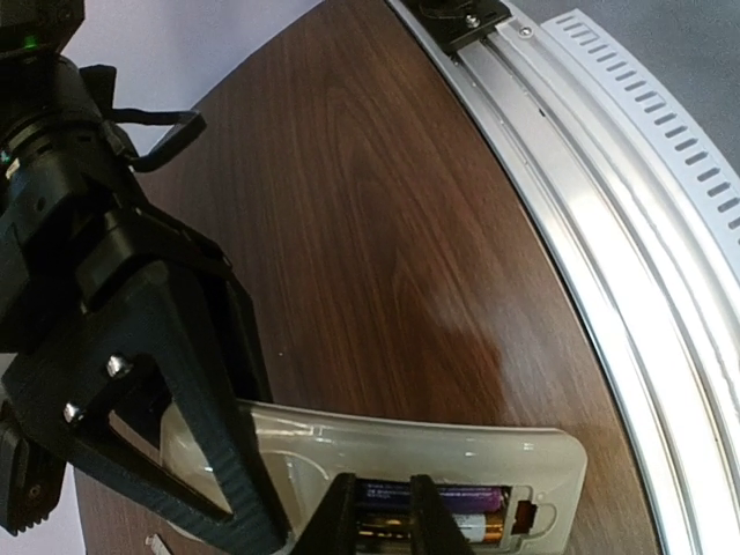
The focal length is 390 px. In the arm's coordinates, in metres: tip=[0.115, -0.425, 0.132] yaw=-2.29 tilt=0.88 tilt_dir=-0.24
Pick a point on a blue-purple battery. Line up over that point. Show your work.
Blue-purple battery: pixel (376, 494)
Spot straight below the gripper: (383, 490)
Offset right in the image ≈ -0.002 m
Offset up in the image ≈ -0.001 m
Image right, in the arm's axes = (cos(yaw), sin(yaw)) = (cos(-2.29), sin(-2.29)) = (-0.659, -0.752)
Image up, in the arm's axes = (-sin(yaw), cos(yaw)) = (0.752, -0.659)
Move = offset right × image right + offset up × image up = -0.002 × (-0.659, -0.752) + (-0.001) × (0.752, -0.659) = (0.001, 0.002) m
New position = tip + move = (0.115, -0.425) + (0.001, 0.002) = (0.116, -0.423) m
Distance to move = √(0.001² + 0.002²) = 0.002 m
Already lined up (within 0.02 m)? 0.002 < 0.02, so yes
